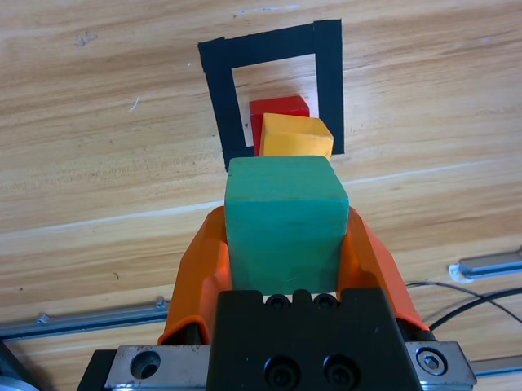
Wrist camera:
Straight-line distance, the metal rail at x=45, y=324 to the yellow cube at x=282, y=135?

around 34.8 centimetres

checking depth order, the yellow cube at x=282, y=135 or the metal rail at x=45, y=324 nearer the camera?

the yellow cube

